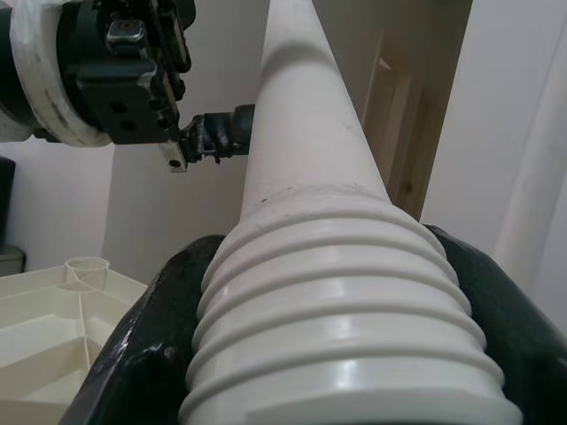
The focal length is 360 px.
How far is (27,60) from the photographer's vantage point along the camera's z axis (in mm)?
116

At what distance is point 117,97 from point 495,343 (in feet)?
0.418

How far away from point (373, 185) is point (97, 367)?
6.1cm

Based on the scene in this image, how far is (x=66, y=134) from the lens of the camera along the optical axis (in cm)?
13.3

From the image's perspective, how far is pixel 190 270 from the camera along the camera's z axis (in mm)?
72

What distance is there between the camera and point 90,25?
11.8 centimetres

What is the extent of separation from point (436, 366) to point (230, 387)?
31mm

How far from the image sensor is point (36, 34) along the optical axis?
0.376 ft

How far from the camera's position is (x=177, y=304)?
65 mm

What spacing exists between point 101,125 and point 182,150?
33mm

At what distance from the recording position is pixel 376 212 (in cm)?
6.2

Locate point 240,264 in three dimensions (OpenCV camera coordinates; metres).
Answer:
(-0.007, 0.009, 0.060)

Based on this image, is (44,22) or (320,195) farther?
(44,22)

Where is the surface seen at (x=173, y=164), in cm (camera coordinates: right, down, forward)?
(-5.0, -2.0, 16.3)

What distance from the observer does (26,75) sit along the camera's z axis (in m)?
0.118

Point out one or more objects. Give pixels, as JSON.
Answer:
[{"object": "threads", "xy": [337, 328]}]

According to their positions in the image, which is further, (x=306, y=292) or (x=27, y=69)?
(x=27, y=69)
